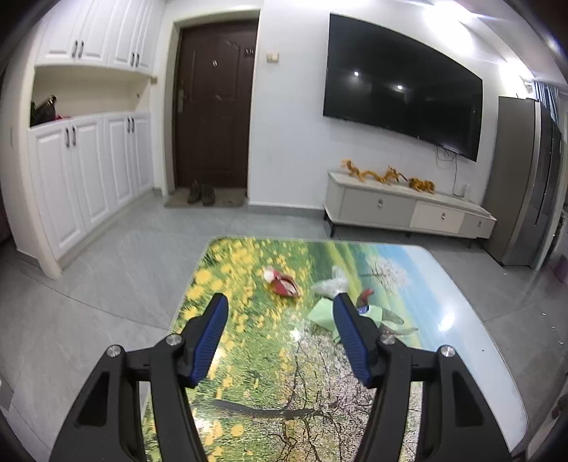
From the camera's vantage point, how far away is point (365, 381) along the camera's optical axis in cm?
6.2

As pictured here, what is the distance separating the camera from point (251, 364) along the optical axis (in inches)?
9.70

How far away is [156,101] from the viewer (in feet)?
5.224

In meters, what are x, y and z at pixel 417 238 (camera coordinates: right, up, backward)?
(1.164, 0.007, -1.609)

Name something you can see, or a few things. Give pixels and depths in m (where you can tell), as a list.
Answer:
- green paper [321,315]: 0.299 m
- clear plastic bag [328,284]
- table [247,356]: 0.256 m
- red wrapper [284,284]: 0.347 m

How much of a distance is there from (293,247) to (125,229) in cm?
157.3

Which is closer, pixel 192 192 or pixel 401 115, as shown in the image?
pixel 401 115

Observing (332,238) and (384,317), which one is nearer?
(384,317)

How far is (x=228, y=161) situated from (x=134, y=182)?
0.994 meters

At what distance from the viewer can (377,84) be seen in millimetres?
1149

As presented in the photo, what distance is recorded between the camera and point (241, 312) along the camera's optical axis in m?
0.322

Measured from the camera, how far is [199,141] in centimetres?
202.8

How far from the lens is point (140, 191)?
178.6 centimetres

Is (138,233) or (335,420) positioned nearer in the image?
(335,420)

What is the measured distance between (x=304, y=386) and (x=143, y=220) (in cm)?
181.6

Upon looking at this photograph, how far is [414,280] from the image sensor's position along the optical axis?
1.338 feet

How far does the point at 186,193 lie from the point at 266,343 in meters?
2.184

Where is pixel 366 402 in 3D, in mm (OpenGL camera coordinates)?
(105, -199, -196)
